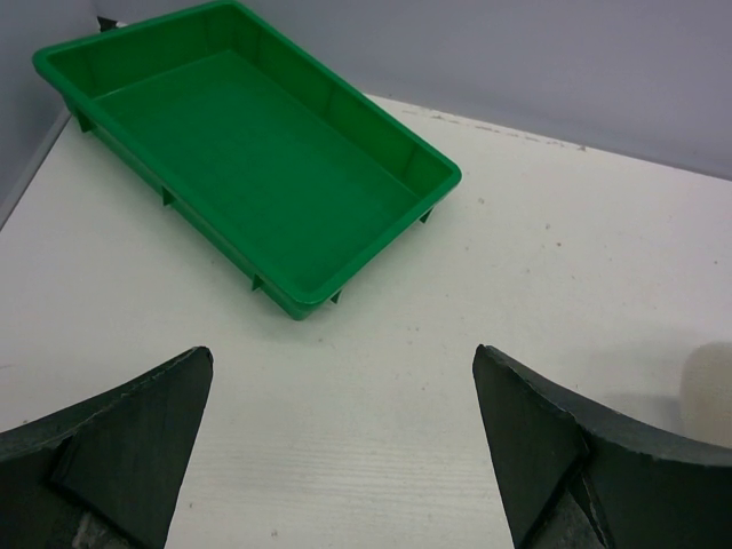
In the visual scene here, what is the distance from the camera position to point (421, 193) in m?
0.514

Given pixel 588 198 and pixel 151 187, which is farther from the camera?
pixel 588 198

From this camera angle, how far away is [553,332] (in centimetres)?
46.9

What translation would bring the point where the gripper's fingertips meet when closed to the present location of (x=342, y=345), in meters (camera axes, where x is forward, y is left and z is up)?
(0.253, 0.020, -0.036)

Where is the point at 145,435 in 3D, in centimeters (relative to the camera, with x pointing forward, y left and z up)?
(10.0, 5.2, -3.6)

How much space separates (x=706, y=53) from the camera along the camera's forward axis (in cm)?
59.1

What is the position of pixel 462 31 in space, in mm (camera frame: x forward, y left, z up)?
(577, -116, 322)

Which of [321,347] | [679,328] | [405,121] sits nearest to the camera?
[321,347]

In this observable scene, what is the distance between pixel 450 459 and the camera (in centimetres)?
37.1

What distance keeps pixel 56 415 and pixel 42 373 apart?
307 mm

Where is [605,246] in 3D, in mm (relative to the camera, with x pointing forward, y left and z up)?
(563, -295, 40)

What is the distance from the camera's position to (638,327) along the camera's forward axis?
504mm

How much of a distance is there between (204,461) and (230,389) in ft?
0.185

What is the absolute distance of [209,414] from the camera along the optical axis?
0.343 meters

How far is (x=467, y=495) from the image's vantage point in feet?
1.176

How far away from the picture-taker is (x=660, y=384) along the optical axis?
1.534 ft

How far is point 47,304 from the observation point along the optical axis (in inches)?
14.06

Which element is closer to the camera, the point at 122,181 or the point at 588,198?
the point at 122,181

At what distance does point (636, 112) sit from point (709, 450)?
0.745 metres

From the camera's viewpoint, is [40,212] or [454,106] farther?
[454,106]

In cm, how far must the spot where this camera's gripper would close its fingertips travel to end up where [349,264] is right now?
23.3

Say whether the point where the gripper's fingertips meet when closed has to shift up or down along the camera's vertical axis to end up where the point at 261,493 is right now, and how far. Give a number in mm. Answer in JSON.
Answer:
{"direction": "down", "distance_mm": 133}

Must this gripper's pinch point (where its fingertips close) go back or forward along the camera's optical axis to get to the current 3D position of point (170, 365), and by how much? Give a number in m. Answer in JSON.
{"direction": "back", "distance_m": 0.029}

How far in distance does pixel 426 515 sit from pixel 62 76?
1.640 ft

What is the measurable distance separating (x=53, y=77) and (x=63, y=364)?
266 millimetres

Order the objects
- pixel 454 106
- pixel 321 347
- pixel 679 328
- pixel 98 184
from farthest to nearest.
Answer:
pixel 454 106 → pixel 679 328 → pixel 98 184 → pixel 321 347

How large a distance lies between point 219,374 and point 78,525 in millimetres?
296
